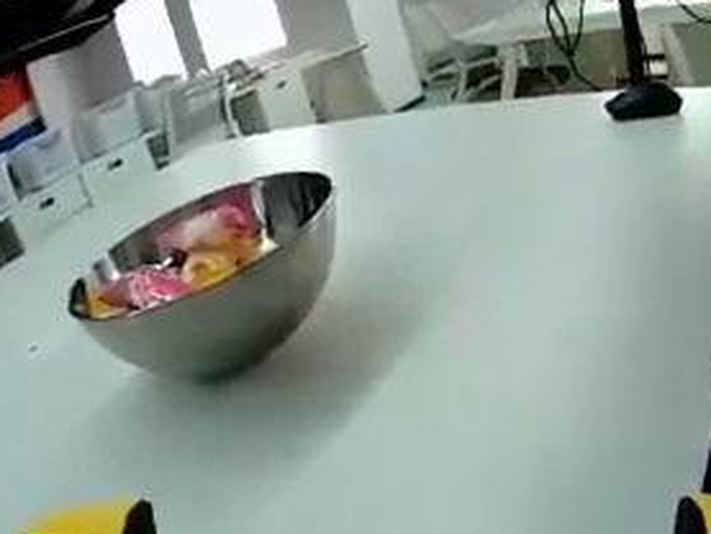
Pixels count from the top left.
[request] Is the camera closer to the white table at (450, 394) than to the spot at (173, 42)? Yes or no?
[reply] yes
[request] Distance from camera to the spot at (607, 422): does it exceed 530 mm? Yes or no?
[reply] no
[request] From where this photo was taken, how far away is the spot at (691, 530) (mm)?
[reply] 80 mm
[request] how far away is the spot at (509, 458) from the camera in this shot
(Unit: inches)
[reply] 9 in
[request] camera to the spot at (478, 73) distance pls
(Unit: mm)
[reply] 2557 mm
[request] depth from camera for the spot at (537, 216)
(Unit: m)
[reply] 0.42 m
